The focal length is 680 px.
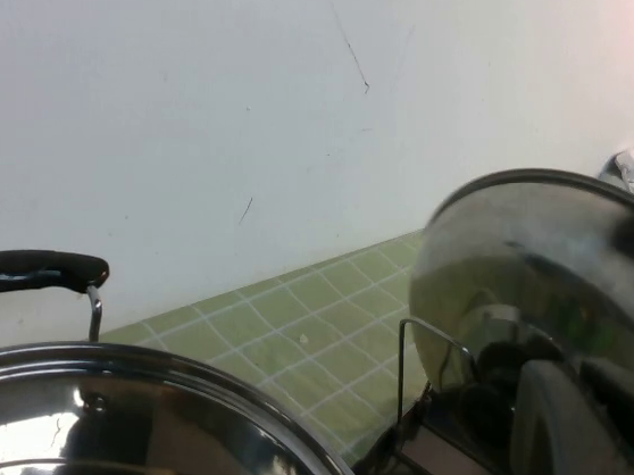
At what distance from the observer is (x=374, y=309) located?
677mm

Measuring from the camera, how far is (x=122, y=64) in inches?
15.63

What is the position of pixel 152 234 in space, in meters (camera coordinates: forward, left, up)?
(0.481, 0.116, 0.002)

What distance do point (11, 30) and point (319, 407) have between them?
1.155ft

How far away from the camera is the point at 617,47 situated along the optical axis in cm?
80.9

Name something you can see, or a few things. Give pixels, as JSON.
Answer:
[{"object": "lid", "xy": [534, 263]}, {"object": "rack wire", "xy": [401, 368]}]

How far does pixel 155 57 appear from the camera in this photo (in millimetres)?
409

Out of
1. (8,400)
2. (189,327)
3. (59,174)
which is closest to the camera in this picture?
(8,400)

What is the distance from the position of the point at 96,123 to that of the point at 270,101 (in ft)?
0.435

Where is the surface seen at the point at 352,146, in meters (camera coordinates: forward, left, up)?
(0.576, -0.030, 0.077)

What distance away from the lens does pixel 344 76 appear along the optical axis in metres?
0.525

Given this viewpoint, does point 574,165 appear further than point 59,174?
Yes

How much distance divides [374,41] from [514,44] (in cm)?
19.4

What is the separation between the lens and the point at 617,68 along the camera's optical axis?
842 millimetres

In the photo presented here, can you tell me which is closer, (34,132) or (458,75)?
(34,132)

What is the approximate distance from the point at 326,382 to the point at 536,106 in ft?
1.291

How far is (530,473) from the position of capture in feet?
0.342

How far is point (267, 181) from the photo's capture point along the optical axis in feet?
1.740
